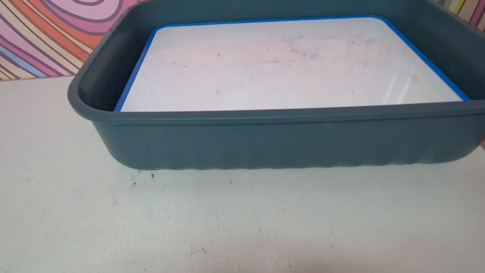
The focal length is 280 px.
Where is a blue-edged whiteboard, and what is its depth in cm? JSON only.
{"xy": [337, 61], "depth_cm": 29.7}
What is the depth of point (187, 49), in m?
0.327
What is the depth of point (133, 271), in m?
0.193
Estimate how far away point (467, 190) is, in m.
0.232
